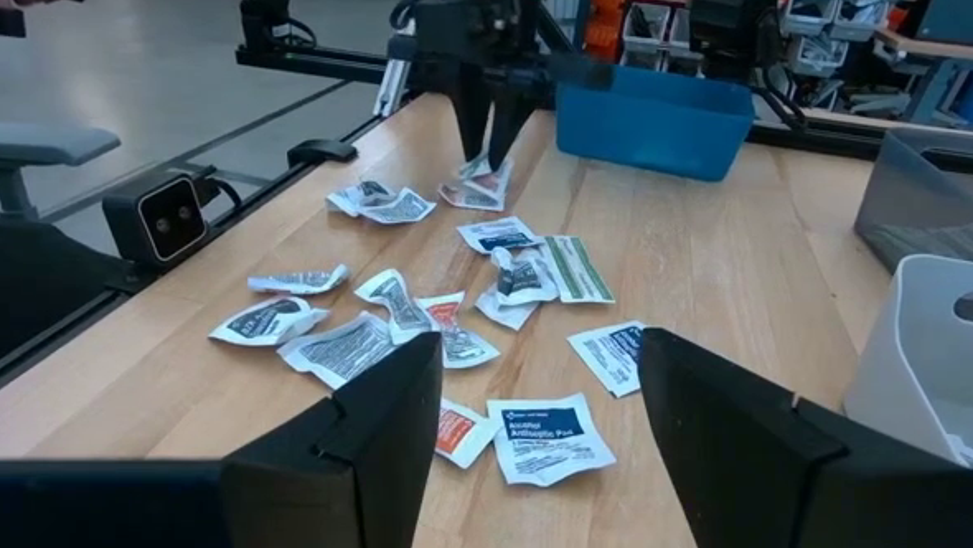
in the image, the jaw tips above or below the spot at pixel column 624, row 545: above
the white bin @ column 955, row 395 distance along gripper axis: 13.9cm
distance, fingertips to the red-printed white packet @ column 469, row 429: 15.2cm
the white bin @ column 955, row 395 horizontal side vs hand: right
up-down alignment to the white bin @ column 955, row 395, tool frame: down: 11.0cm
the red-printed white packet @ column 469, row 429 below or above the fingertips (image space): below
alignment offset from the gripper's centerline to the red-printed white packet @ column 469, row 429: left: 1.9cm; down: 10.6cm
